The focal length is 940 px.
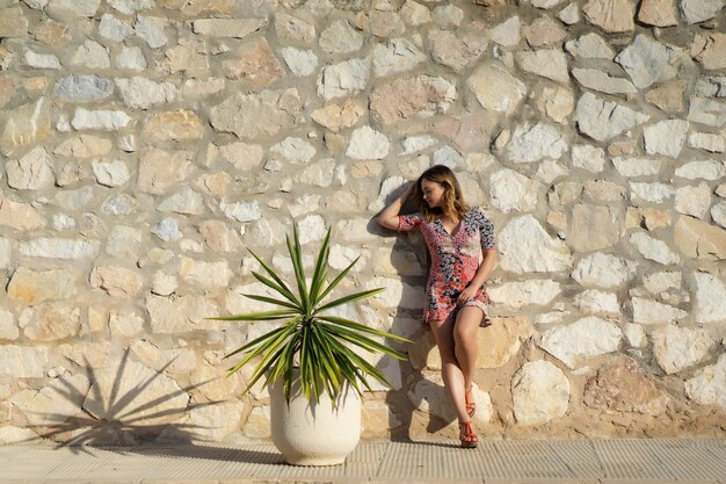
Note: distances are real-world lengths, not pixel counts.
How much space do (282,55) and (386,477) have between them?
2458mm

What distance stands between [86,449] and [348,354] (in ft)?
5.47

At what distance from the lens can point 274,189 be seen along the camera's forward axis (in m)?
5.32

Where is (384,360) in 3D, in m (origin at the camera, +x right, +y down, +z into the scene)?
(0.12, 0.66, 5.24)

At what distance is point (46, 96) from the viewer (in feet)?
17.8

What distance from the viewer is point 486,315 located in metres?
5.08

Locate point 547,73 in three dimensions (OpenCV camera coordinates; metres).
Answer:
(1.04, -0.95, 5.29)

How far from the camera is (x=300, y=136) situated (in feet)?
17.5

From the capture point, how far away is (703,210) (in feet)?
17.1

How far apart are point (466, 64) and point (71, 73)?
227 cm

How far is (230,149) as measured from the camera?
5.34 metres

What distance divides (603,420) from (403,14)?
2.53 metres

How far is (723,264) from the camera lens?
5.18m

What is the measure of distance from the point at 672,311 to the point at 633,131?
1018 millimetres

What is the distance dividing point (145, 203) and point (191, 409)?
1190 millimetres

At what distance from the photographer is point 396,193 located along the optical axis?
5.28 metres

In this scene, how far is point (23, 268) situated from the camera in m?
5.34

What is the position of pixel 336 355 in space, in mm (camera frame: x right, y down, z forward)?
(-128, 559, 4613)
